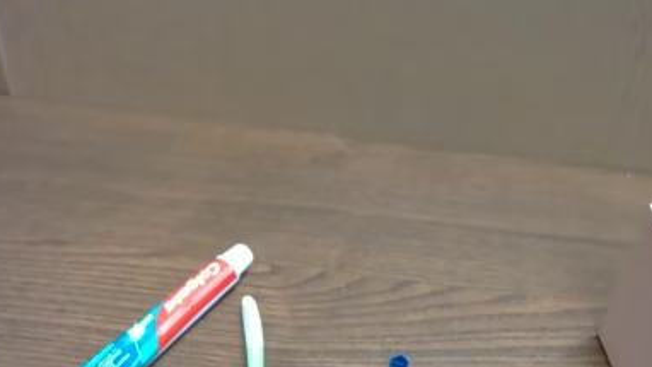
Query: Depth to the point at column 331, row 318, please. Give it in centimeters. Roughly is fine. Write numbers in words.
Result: thirty-six centimetres
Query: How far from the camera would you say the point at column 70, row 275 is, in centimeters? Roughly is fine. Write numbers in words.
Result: thirty-nine centimetres
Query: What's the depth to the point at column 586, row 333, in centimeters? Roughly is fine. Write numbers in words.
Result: thirty-five centimetres
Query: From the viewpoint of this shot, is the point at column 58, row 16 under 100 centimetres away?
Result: yes
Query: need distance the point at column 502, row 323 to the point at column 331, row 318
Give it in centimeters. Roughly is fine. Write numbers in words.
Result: twelve centimetres
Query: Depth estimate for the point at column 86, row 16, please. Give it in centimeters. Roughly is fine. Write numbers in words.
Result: sixty-one centimetres
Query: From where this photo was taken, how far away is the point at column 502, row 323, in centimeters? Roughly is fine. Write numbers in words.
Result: thirty-six centimetres
